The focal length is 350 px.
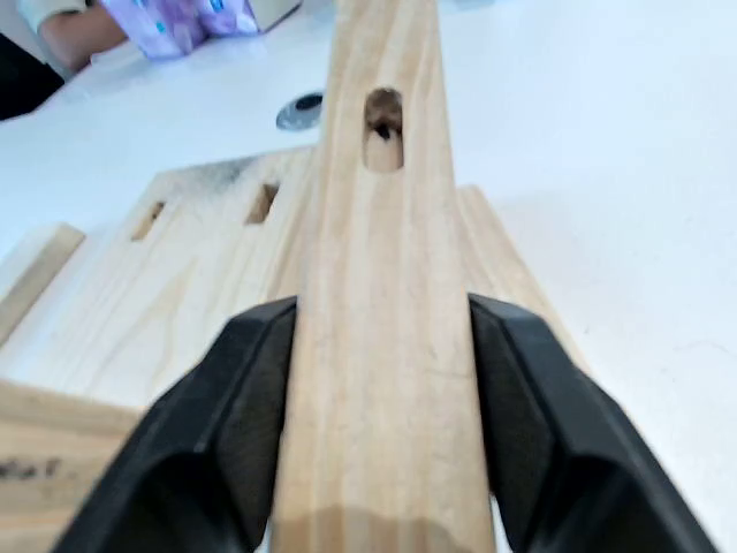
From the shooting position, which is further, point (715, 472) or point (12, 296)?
point (12, 296)

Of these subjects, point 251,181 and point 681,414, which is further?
point 251,181

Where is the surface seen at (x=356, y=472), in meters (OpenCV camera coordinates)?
(-0.003, 0.034, 0.066)

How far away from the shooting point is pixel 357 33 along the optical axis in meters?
0.123

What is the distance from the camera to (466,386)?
0.072 meters

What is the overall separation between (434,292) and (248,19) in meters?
0.538

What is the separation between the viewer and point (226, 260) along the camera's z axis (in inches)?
6.32

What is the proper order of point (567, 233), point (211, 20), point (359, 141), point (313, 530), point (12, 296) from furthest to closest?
point (211, 20) > point (12, 296) > point (567, 233) > point (359, 141) > point (313, 530)

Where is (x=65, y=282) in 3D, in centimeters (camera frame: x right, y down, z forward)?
(-21.7, -0.7, 24.5)

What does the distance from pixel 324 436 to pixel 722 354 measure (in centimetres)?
14.5

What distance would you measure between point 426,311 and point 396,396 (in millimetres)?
20

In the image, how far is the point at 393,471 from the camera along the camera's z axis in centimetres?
6.5

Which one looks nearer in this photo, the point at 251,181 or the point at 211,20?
the point at 251,181

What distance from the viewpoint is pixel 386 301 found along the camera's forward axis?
0.082m

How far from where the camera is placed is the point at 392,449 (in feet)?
0.220

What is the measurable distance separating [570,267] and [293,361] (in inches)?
5.24

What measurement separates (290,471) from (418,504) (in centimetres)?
2.5

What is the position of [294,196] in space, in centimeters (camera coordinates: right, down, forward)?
(-4.0, -4.8, 17.4)

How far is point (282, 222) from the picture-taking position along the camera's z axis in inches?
6.50

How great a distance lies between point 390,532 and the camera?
6.1cm

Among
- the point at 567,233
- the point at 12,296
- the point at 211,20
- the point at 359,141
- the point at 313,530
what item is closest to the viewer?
the point at 313,530

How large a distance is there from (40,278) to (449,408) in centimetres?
30.8

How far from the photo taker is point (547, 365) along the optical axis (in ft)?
0.197
